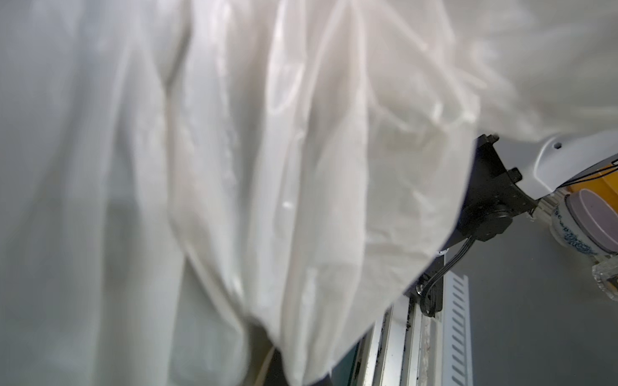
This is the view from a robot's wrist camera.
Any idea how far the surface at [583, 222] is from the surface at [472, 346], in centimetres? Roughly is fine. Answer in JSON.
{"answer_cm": 36}

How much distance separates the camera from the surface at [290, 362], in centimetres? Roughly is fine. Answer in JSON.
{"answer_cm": 8}

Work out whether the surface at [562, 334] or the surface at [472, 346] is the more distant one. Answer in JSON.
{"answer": "surface at [562, 334]"}

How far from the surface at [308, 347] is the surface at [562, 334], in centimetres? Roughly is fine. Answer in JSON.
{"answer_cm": 54}

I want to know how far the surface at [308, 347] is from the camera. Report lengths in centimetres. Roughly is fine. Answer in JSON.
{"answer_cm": 8}

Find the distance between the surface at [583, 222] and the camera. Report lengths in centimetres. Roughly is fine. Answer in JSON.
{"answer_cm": 52}

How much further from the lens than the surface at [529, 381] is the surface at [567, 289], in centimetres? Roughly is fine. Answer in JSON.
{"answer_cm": 15}

